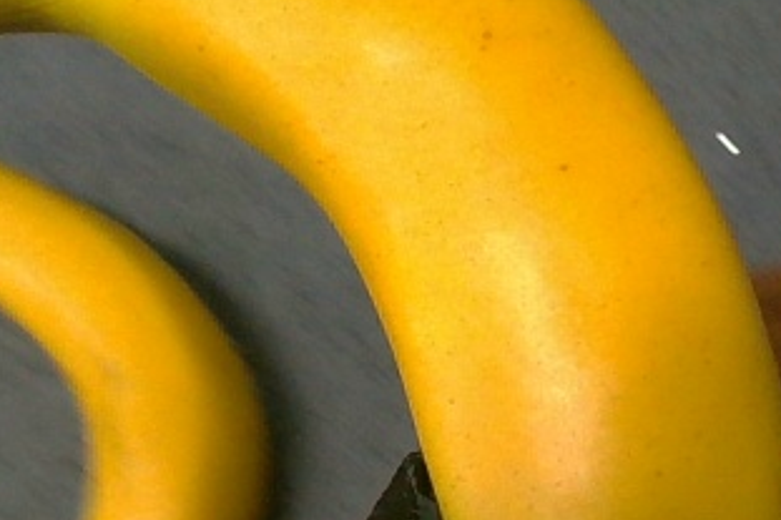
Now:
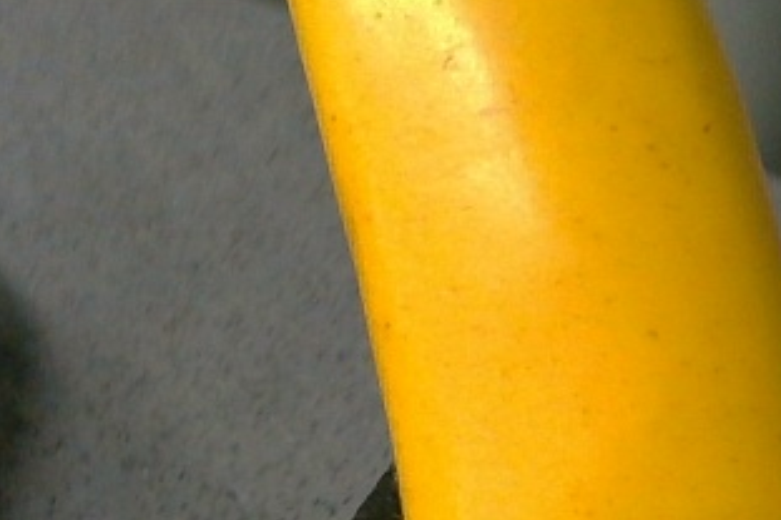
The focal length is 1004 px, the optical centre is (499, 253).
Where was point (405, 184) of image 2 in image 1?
moved
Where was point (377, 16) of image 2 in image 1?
moved
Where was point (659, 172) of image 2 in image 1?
moved
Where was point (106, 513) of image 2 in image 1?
out of view
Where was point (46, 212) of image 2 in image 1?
out of view
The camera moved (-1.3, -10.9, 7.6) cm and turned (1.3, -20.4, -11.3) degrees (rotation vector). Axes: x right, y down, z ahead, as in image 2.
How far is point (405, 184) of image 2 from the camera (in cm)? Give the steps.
In image 1: it moved, so can't triangulate
Depth by eye ≈ 7.3 cm
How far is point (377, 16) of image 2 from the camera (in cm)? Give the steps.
In image 1: it moved, so can't triangulate
Depth by eye ≈ 7.5 cm
